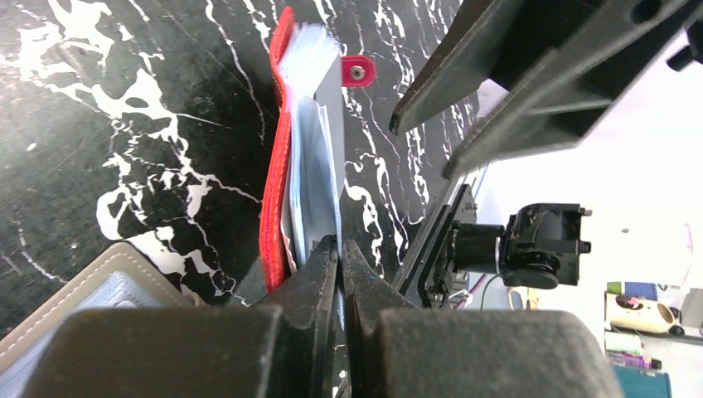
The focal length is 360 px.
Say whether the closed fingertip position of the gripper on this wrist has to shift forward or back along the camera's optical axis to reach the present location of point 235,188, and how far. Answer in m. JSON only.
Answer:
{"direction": "forward", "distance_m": 0.049}

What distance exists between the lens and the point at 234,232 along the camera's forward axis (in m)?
0.198

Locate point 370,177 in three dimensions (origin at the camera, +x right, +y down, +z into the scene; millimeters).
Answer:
(22, -22, 313)

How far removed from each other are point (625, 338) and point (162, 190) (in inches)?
118.22

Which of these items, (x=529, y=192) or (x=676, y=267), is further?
(x=529, y=192)

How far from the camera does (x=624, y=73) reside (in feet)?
0.471

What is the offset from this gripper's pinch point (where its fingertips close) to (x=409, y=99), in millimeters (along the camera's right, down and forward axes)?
(29, -59, -5)

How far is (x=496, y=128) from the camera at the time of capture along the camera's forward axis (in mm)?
135

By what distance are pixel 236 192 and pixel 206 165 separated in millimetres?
23

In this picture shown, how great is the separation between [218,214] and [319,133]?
0.095 meters

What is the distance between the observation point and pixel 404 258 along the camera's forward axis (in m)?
0.368

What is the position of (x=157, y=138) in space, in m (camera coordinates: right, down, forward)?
(-0.086, -0.029, 0.163)

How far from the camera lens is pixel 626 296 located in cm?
244.6

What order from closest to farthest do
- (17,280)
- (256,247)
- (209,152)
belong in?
(17,280) < (209,152) < (256,247)

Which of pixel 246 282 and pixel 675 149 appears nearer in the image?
pixel 246 282

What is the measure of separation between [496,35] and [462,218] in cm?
36.5

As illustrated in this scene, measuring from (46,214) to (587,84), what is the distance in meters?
0.221

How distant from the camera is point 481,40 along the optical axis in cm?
14.5

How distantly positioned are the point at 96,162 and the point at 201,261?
0.215 feet

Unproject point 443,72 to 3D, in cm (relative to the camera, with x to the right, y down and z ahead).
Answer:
(3.9, -5.2, 14.2)

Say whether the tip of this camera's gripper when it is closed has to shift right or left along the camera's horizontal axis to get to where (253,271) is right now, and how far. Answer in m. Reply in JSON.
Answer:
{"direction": "left", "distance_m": 0.051}

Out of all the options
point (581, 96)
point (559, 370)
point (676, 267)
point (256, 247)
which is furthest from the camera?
point (676, 267)

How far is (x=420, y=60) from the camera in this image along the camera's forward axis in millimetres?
399

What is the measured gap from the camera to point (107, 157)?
146 millimetres

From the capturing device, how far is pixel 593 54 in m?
0.123

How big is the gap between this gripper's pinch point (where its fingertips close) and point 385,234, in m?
0.188
